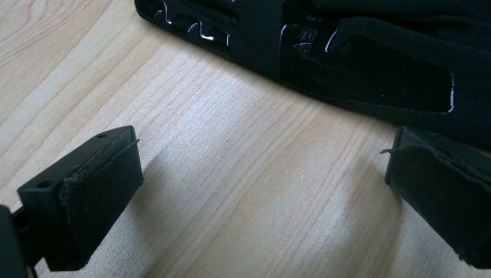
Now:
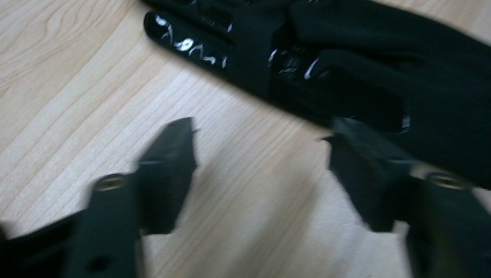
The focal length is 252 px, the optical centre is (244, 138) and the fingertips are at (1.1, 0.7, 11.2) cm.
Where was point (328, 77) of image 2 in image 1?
[351, 49]
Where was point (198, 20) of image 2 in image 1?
out of view
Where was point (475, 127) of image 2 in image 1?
out of view
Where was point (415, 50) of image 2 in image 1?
[455, 15]
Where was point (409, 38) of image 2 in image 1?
[447, 1]
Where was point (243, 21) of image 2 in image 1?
out of view
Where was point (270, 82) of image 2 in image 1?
[281, 60]
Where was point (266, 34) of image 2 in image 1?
[276, 3]
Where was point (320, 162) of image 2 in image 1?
[344, 152]
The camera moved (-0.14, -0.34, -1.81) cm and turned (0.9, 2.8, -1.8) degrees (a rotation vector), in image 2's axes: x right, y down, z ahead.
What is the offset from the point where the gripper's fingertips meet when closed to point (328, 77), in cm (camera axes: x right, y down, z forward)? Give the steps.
In image 1: (351, 49)
Lens distortion: small
Without the rotation = (351, 49) rotated by (-0.9, -2.8, 1.8) degrees = (339, 58)
Parallax in y = 58 - 77 = -19 px
Pixels from centre = 58 - 138 = -80 px
Depth = (focal length * move down - pixels from centre * move ahead) / parallax = (252 * (-0.34) - (-80) * (-1.81)) / (-19) = (-85.68 - 144.8) / (-19) = -230.48 / (-19) = 12.1 cm
Right of the camera = (x - centre x) * depth / focal length = (328 - 244) * 12.1 / 252 = 4.0 cm
Down from the camera = (y - centre y) * depth / focal length = (77 - 138) * 12.1 / 252 = -2.9 cm
From the fingertips = (right, down, depth) - fingertips = (4.0, -2.9, 12.1) - (1.1, 0.7, 11.2) = (2.9, -3.6, 0.9) cm
Between the fingers? no
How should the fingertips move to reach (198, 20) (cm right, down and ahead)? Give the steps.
In image 1: out of view, so can't triangulate
Depth ~ 13.4 cm
Right of the camera = (x - centre x) * depth / focal length = (198 - 244) * 13.4 / 252 = -2.4 cm
Down from the camera = (y - centre y) * depth / focal length = (20 - 138) * 13.4 / 252 = -6.3 cm
From the fingertips = (right, down, depth) - fingertips = (-2.4, -6.3, 13.4) - (1.1, 0.7, 11.2) = (-3.5, -7.0, 2.2) cm
Between the fingers? no
